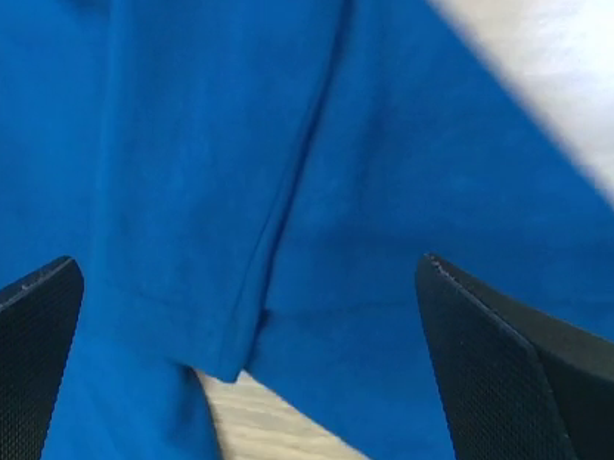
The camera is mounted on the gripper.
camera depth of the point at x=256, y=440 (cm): 28.3
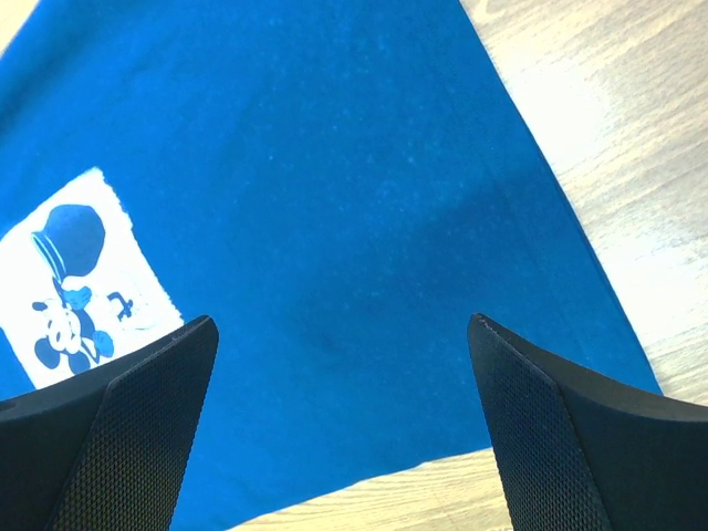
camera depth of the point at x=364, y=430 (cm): 29.3
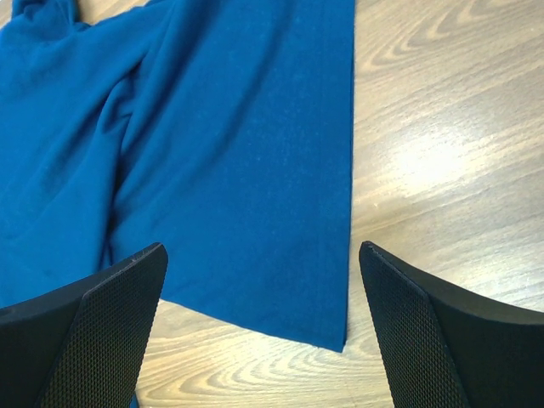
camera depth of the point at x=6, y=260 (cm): 42.5
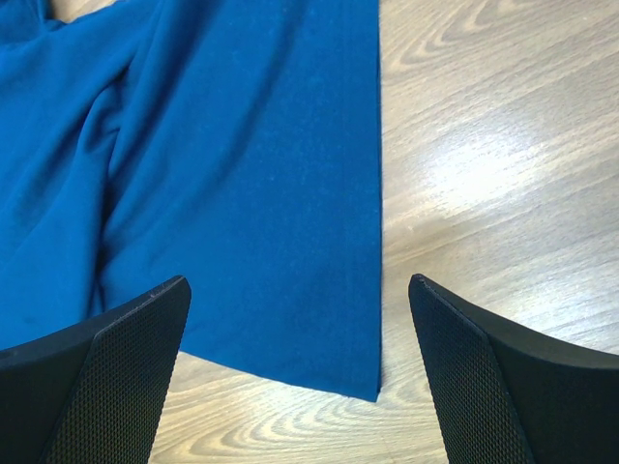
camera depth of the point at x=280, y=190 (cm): 28.8
